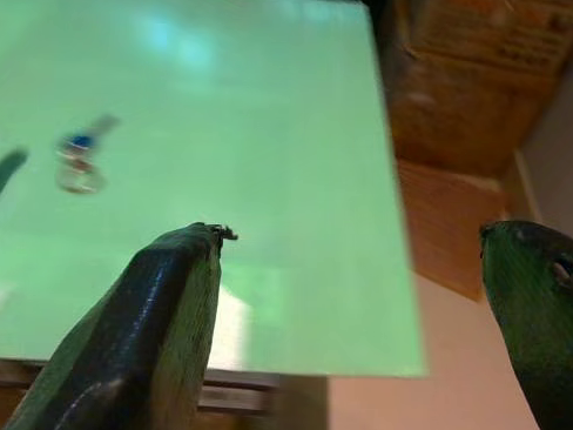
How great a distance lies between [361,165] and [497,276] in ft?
0.926

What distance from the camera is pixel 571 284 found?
6.9cm

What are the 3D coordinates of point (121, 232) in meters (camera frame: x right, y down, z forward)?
(-0.105, 0.011, 0.311)

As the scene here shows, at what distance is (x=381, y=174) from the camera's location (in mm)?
364

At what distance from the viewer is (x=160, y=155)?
0.359 m

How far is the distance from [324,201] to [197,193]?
0.298 ft

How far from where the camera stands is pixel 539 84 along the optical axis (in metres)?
0.887

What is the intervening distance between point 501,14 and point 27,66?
0.780 metres

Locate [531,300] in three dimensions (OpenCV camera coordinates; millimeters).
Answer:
(42, 15, 79)

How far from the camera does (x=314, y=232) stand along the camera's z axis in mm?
322

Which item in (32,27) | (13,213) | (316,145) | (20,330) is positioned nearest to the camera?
(20,330)

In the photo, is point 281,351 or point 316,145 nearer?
point 281,351

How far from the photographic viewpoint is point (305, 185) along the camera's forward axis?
0.352 meters

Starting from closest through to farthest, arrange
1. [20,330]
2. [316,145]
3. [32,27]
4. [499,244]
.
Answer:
1. [499,244]
2. [20,330]
3. [316,145]
4. [32,27]

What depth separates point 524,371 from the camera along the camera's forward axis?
3.26 inches

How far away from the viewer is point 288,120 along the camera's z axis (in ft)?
1.315

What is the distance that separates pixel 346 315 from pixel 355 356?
0.083 ft

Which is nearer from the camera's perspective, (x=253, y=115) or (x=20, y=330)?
(x=20, y=330)

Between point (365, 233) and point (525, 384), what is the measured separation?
9.52 inches

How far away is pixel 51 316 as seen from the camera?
27.1cm

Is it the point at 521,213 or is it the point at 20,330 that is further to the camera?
the point at 521,213

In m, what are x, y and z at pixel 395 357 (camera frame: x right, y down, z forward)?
(0.061, 0.080, 0.265)

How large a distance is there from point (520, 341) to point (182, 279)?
61mm
